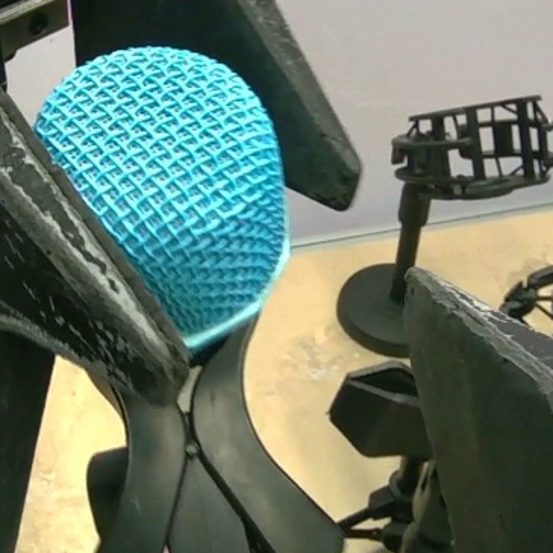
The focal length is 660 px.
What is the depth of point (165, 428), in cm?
13.0
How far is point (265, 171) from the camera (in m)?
0.103
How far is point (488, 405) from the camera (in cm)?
10.6
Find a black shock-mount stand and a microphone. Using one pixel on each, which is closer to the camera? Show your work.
Black shock-mount stand: at (487, 135), depth ~ 46.9 cm
Microphone: at (156, 129), depth ~ 9.9 cm
Depths: 9.9 < 46.9
Answer: microphone
